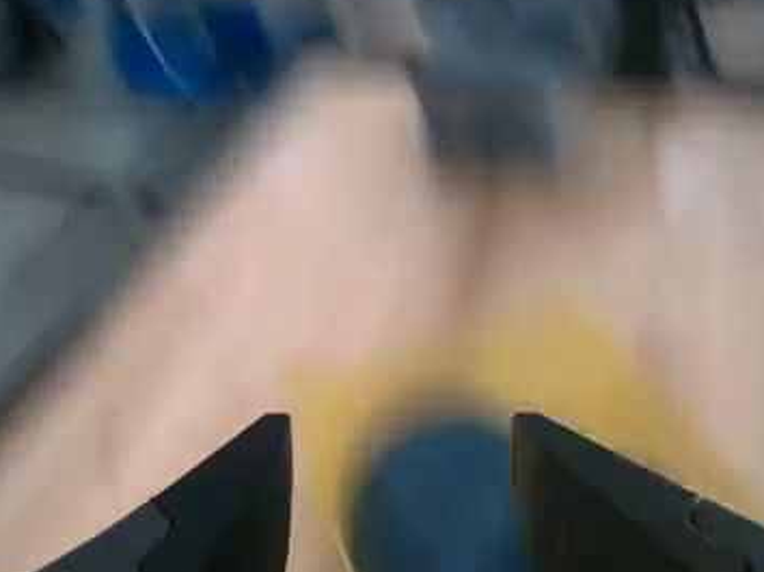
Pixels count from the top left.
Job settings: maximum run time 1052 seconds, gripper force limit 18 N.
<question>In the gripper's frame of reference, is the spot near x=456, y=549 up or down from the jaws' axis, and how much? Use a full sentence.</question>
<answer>In the end effector frame, the vertical misalignment between the approach axis and the spot near x=456, y=549 is 144 millimeters down.</answer>
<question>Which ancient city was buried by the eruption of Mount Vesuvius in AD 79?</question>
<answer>Pompeii was buried by the eruption, along with nearby towns such as Herculaneum.</answer>
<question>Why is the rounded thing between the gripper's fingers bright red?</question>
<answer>It isn't red; the rounded thing between the fingers is dark blue.</answer>
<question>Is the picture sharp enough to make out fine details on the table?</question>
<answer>No, the scene beyond the gripper is very blurry.</answer>
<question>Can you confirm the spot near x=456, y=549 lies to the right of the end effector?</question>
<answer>Yes</answer>
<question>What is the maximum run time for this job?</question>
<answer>1052 seconds</answer>
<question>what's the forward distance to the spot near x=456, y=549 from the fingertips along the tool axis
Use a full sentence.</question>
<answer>The fingertips would come level with the spot near x=456, y=549 after a forward move of 163 millimeters.</answer>
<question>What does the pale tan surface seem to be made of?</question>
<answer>Possibly wood, though it's blurry</answer>
